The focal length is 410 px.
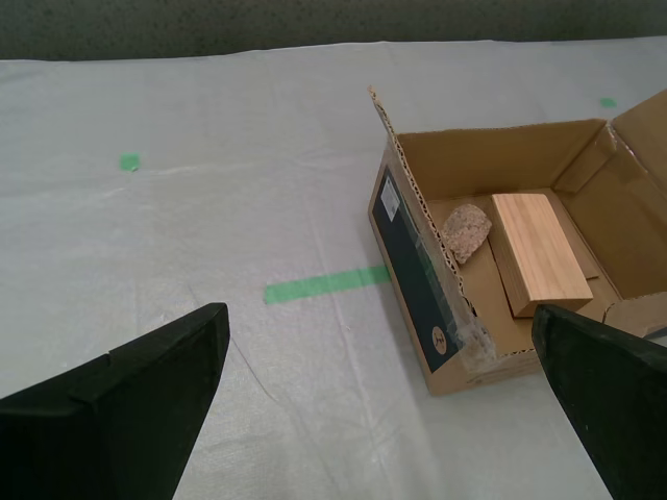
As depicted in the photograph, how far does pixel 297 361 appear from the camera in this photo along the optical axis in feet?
1.181

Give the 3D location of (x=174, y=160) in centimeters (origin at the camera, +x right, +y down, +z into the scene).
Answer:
(-18.5, -10.4, 45.8)

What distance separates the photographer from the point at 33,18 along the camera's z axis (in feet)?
1.860

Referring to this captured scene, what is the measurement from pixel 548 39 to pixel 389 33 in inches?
13.88

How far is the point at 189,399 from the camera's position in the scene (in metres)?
0.085

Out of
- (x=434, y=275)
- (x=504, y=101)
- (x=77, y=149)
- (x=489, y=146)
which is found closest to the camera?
(x=434, y=275)

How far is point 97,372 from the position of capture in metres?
0.068

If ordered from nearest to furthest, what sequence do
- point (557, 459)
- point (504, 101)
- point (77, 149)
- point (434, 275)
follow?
point (434, 275) → point (557, 459) → point (77, 149) → point (504, 101)

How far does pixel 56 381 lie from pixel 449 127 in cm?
54.9

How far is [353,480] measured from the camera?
1.043 feet

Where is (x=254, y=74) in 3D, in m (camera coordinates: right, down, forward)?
(-0.116, -0.243, 0.555)

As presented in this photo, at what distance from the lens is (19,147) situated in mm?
440

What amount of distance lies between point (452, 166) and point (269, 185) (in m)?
0.198

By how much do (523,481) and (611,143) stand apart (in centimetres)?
33.5

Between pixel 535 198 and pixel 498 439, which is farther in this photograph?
pixel 535 198

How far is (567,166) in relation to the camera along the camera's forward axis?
0.471 metres

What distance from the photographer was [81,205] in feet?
1.354

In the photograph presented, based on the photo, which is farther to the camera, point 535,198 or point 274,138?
point 274,138

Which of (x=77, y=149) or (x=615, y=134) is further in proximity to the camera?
(x=77, y=149)

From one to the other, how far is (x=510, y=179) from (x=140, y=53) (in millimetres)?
584

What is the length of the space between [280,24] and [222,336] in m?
0.690

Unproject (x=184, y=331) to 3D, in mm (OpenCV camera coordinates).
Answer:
(-33, 16, 86)

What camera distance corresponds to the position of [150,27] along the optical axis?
24.24 inches
